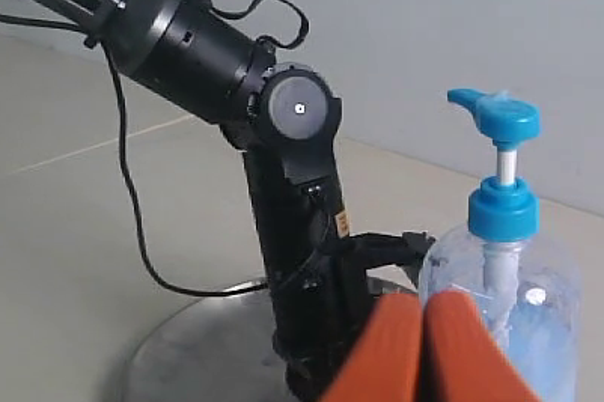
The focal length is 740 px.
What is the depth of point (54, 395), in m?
0.560
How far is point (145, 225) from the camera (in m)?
0.800
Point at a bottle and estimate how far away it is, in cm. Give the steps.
Position in the image: (521, 277)
Opposite edges: (430, 247), (564, 252)
Size in the image = √((564 − 430)² + (252 − 247)²) = 134 px
Real size ≈ 7.5 cm
Distance from the camera = focal length × real size ÷ size in the image = 740 × 7.5 ÷ 134 = 41.4 cm
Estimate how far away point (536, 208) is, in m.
0.384
